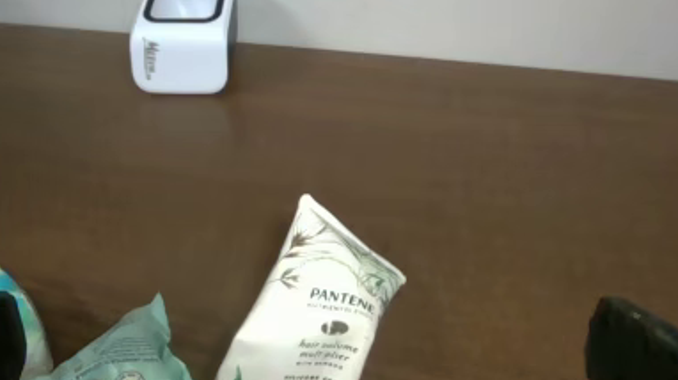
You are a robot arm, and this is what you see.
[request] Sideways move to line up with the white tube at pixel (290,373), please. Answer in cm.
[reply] 0.6 cm left
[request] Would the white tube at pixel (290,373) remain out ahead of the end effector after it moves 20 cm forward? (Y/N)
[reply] N
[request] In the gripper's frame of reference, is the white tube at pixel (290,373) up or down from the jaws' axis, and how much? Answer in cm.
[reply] 12.9 cm down
